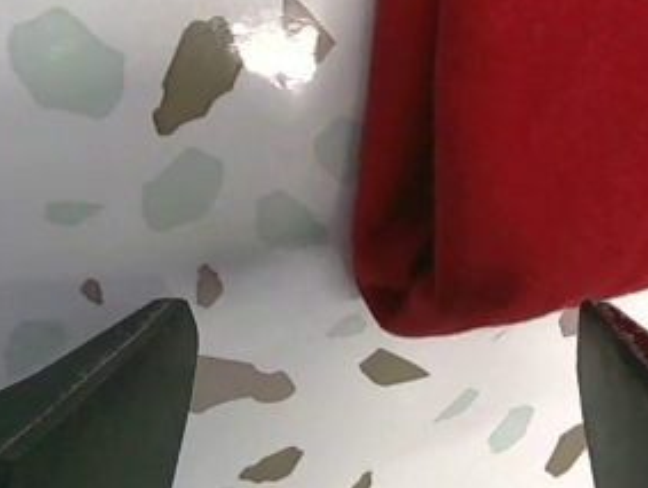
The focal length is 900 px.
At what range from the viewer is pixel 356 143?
0.17 meters

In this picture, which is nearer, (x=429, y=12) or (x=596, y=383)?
(x=596, y=383)

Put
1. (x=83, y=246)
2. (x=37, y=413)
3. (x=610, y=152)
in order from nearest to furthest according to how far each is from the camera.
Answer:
(x=37, y=413), (x=83, y=246), (x=610, y=152)

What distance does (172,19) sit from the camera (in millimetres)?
140

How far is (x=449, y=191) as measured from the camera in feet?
0.51

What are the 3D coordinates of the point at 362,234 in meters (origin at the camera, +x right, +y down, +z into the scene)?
(0.008, -0.002, 0.170)

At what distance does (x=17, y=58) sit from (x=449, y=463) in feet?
0.44

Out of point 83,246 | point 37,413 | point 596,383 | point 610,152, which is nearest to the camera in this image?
point 37,413

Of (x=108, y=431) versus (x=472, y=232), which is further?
(x=472, y=232)

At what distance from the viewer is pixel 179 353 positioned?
14.4 cm

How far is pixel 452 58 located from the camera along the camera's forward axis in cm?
14.8

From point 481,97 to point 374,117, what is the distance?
20mm

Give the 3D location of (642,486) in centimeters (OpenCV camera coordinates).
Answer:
(3.8, 2.9, 10.4)

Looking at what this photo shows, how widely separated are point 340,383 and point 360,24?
0.07 m

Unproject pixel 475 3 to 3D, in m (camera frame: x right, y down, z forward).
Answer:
(0.025, -0.040, 0.145)

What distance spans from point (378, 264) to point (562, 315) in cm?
6.3

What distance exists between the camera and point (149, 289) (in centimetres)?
15.9

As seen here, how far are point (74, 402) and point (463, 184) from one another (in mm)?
80

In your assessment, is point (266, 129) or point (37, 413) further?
point (266, 129)

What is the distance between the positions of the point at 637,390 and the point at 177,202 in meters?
0.08

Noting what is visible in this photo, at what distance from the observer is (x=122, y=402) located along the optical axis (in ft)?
0.39

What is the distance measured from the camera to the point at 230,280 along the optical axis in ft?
0.54

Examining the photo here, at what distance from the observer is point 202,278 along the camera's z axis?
0.16 metres
